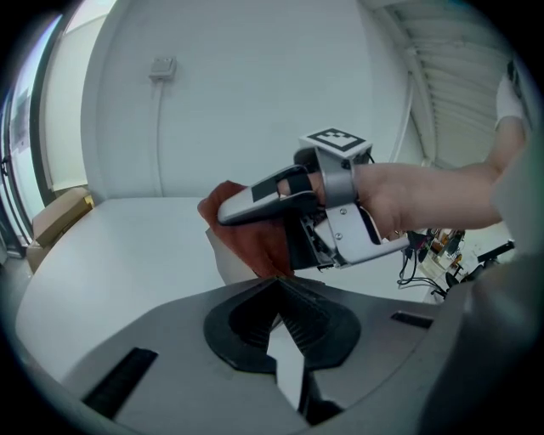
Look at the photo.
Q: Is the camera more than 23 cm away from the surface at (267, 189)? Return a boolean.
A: false
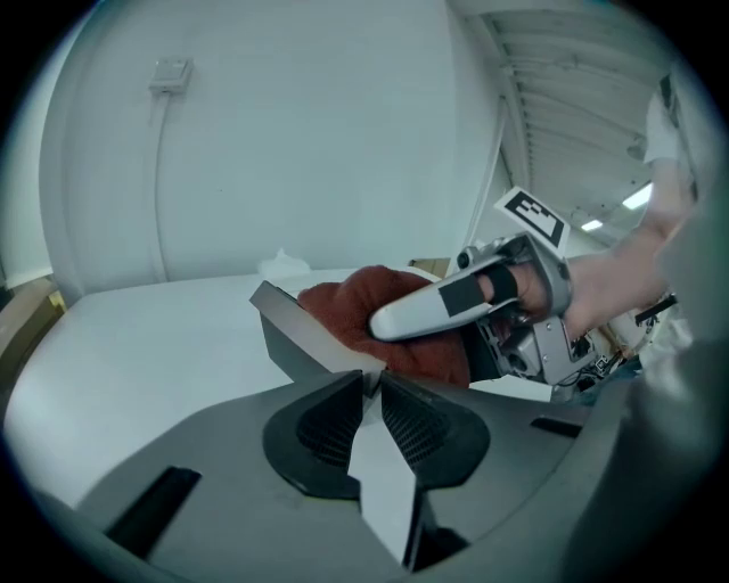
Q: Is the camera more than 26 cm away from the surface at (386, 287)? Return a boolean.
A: false
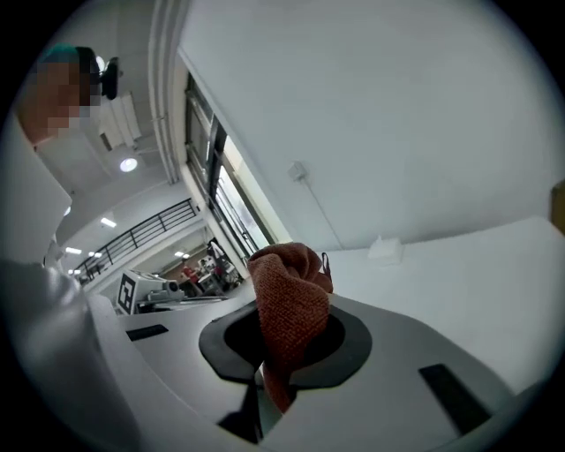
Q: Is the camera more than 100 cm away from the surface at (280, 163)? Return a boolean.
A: false
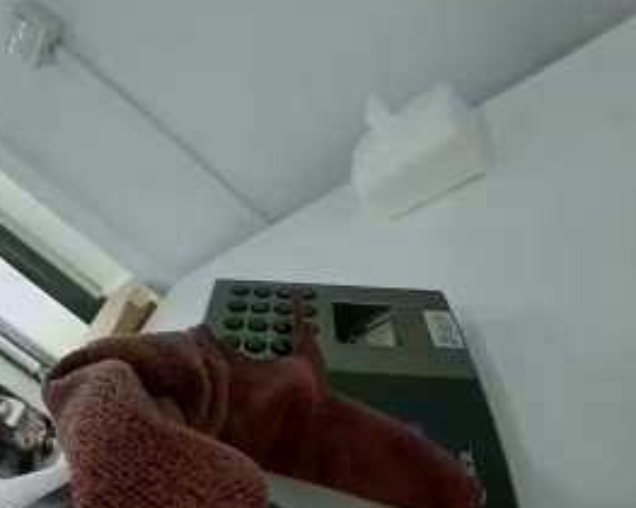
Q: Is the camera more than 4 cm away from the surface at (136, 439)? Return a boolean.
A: true
